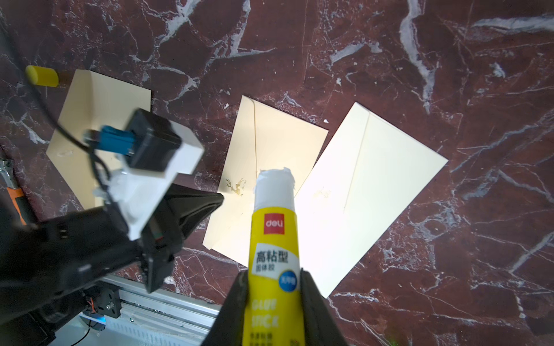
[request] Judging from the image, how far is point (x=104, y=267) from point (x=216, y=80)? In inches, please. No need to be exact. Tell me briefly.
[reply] Looks like 8 inches.
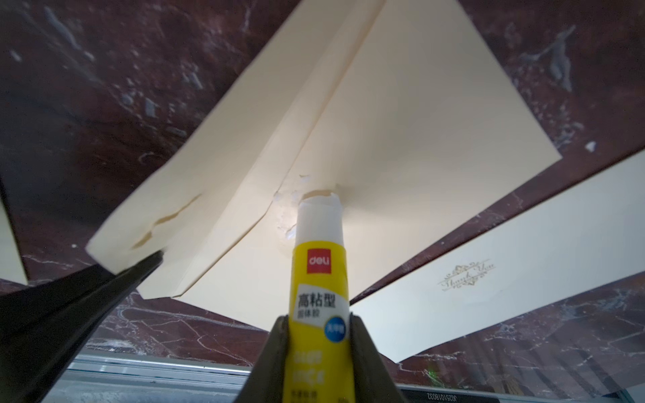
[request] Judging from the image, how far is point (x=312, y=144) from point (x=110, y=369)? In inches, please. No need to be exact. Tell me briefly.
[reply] Looks like 13 inches.
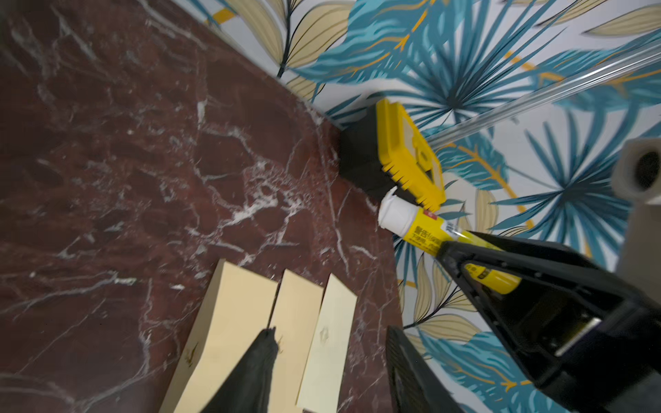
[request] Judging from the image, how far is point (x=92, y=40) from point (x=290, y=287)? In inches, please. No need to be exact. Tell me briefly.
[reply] Looks like 16 inches.
